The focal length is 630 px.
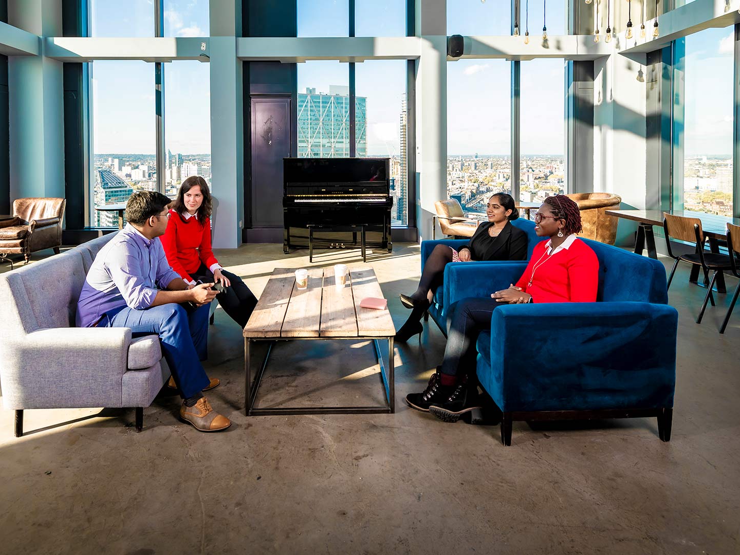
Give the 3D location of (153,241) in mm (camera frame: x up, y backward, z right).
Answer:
(202, -3488, -1226)

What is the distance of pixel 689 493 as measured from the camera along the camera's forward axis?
8.18ft

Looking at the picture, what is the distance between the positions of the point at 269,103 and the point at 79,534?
8958mm

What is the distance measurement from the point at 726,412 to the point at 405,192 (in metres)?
7.73

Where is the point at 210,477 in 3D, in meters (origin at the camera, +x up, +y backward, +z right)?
(-0.82, -2.54, -0.65)

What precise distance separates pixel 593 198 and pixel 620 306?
6996 mm

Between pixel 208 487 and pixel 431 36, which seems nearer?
pixel 208 487

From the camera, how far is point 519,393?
2825 millimetres

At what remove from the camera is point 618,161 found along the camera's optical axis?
32.2 feet

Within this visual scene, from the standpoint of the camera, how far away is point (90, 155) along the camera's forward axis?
10075 millimetres

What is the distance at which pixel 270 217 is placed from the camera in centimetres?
1039

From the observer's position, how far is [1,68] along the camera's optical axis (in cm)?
884

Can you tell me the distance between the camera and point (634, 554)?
207 cm

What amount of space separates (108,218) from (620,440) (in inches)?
364

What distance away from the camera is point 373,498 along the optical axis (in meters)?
2.40

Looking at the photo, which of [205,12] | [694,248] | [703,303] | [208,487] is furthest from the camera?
[205,12]

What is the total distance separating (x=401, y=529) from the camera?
86.4 inches

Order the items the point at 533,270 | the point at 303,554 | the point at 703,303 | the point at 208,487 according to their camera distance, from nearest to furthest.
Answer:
1. the point at 303,554
2. the point at 208,487
3. the point at 533,270
4. the point at 703,303

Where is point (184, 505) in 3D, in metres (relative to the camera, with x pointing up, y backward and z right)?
(-0.85, -2.30, -0.69)

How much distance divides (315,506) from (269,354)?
6.64 ft

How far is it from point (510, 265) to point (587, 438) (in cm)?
145

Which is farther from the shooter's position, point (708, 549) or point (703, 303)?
point (703, 303)

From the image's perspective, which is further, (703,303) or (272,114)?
(272,114)
